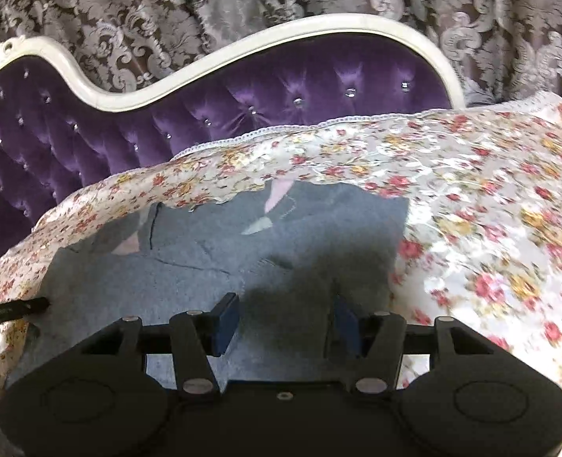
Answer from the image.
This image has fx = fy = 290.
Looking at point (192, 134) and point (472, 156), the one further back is point (192, 134).
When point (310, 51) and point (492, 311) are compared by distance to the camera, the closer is point (492, 311).
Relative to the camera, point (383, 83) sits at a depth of 17.1 in.
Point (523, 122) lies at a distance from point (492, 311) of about 14.6 in.
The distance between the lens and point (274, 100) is 18.7 in.
